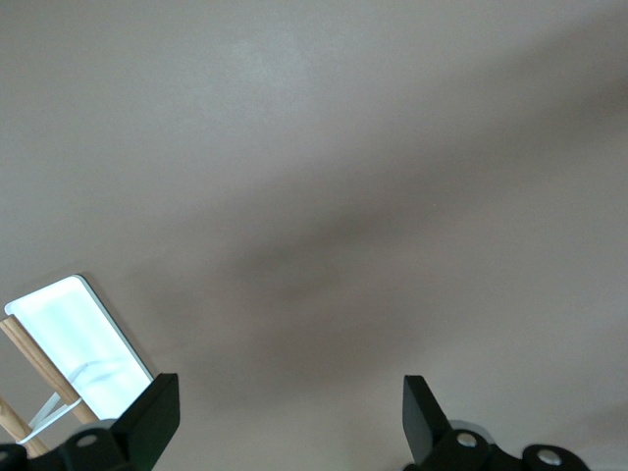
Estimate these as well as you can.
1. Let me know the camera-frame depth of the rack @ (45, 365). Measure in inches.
Looks like 15.9 in.
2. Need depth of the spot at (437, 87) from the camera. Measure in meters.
Estimated at 0.447 m.
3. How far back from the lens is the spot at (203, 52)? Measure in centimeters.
Estimated at 41.7 cm.
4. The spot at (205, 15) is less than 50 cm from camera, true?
yes
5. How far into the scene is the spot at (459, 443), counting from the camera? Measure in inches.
Roughly 4.1 in from the viewpoint.
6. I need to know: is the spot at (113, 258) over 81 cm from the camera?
no
